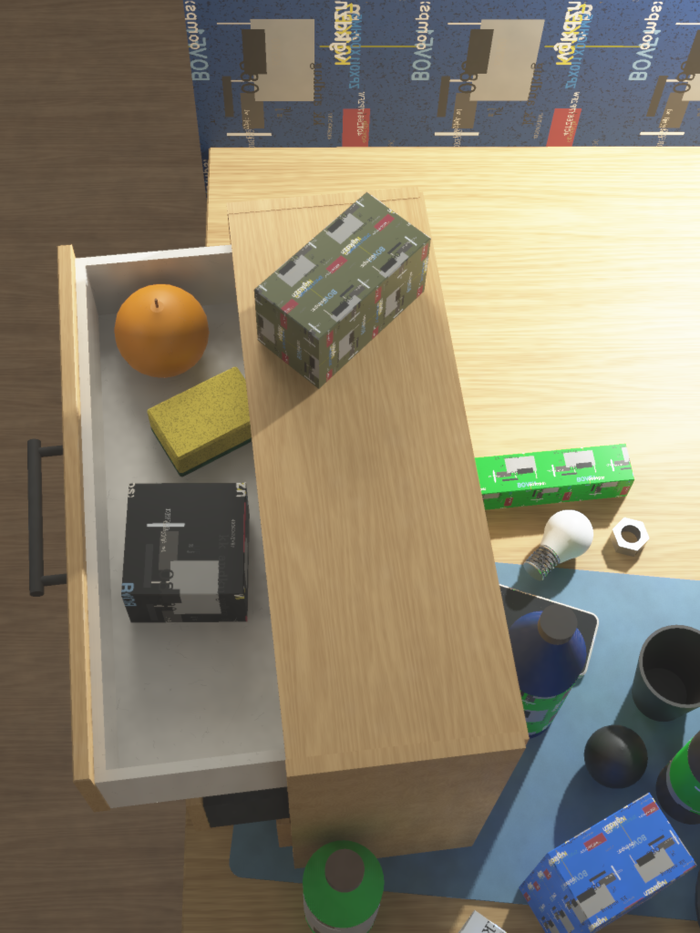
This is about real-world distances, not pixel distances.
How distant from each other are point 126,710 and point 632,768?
1.518 feet

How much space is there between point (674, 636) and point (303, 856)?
0.392 metres

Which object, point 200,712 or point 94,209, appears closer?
point 200,712

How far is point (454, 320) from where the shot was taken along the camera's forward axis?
4.688 ft

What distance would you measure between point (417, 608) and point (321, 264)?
0.868ft

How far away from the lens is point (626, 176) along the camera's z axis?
1.529 m

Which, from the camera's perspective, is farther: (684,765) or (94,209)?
(94,209)

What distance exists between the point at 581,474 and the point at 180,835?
3.568 feet

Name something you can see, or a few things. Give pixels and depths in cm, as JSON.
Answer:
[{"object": "cup", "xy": [668, 673], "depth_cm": 123.9}]

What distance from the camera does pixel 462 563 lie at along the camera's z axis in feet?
3.040

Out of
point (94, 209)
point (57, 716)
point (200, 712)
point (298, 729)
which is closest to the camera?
point (298, 729)

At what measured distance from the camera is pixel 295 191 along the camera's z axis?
4.942 feet

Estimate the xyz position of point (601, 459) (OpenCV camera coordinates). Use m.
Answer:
(0.255, -0.007, 1.308)

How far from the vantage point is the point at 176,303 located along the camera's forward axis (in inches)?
41.91

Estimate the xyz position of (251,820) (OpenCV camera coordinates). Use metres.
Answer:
(-0.080, 0.287, 1.044)

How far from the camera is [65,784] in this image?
6.879 ft

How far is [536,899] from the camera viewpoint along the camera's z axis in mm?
1107

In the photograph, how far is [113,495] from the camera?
1061 mm
